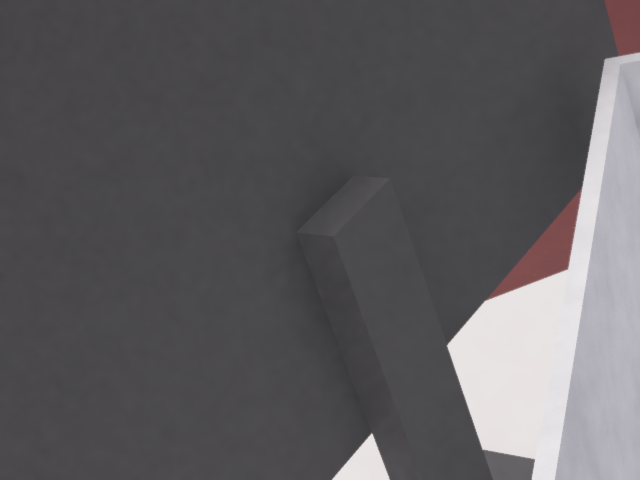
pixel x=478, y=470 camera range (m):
1.041
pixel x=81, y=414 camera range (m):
0.828
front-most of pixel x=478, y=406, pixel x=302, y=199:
pixel x=302, y=199
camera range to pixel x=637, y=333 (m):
1.034
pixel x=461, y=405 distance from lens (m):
1.022
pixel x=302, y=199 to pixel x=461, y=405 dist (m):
0.169
